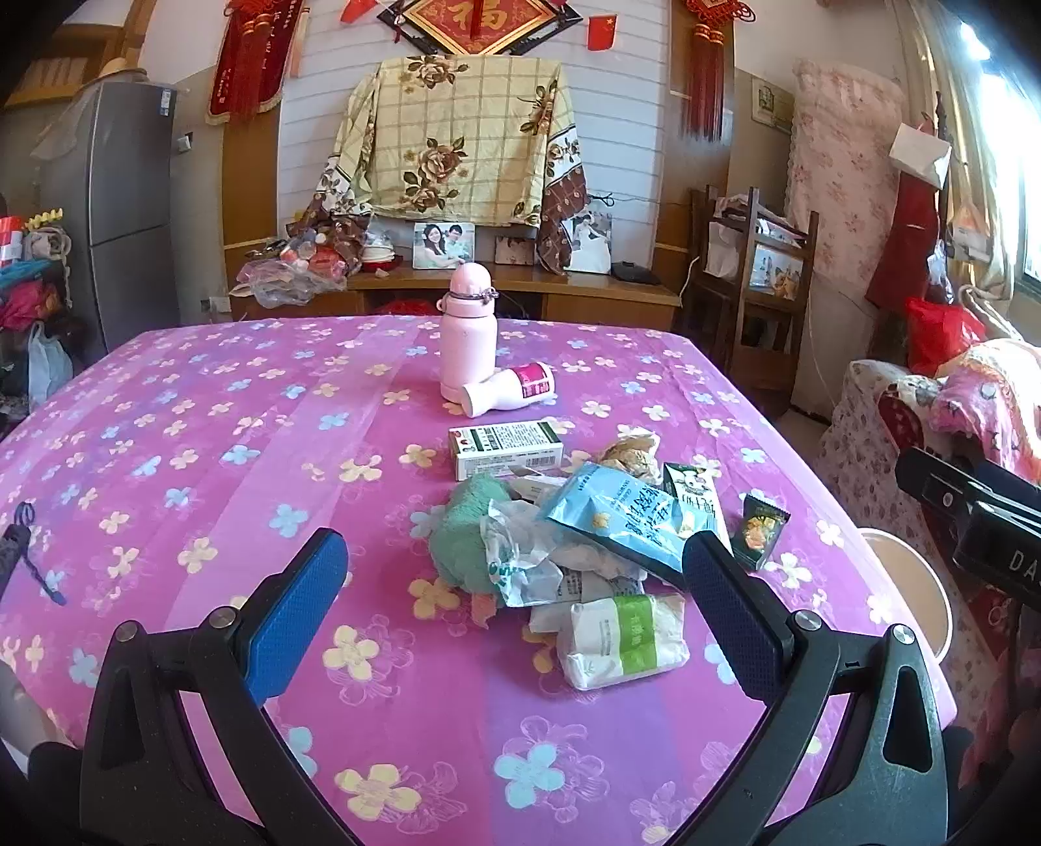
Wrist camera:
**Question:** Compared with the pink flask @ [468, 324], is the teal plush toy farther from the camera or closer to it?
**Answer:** closer

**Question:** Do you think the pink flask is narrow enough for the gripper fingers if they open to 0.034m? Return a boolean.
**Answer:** false

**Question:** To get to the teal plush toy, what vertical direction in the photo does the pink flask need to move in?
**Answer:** down

